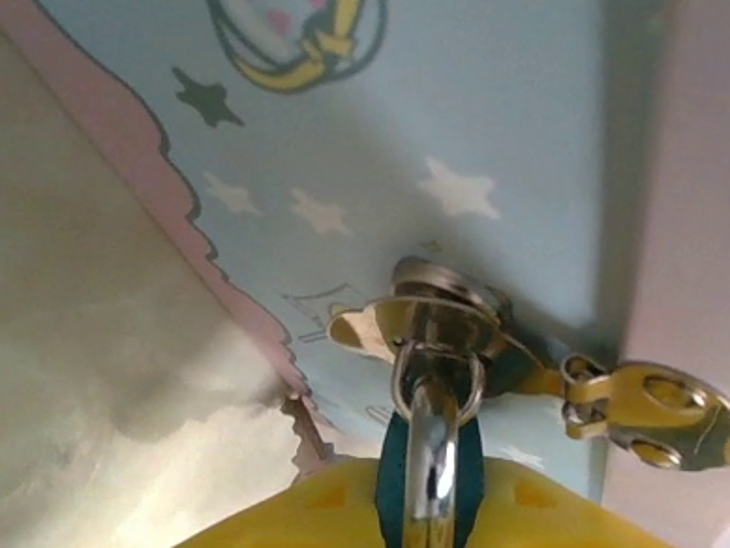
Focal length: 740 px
[request] What's the depth to the surface at (x=368, y=284), in centimetres? No need to be exact. Return JSON.
[reply] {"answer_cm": 8}
[request] So how far away from us is the surface at (x=573, y=517) in this picture, in centimetres? No need to be exact. Return JSON.
[reply] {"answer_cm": 8}
[request] The surface at (x=17, y=231) is how far from the camera, in centimetres? No need to be exact. Return JSON.
[reply] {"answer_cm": 8}
[request] Compared with the surface at (x=601, y=179), is the surface at (x=522, y=334) closer to the camera? Return JSON.
[reply] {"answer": false}
